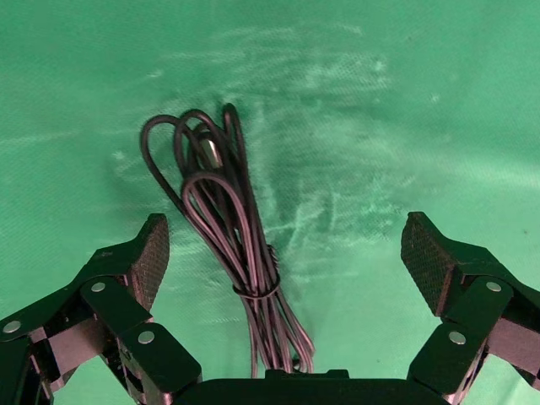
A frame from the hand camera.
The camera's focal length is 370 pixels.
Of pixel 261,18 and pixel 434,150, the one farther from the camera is pixel 434,150.
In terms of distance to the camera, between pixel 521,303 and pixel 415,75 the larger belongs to pixel 415,75.
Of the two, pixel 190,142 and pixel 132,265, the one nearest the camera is pixel 132,265.
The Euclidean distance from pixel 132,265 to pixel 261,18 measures 10.2 cm.
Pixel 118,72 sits 13.8 cm from the camera.
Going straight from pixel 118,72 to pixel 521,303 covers 15.3 cm.
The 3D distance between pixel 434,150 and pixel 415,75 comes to 3.5 cm.
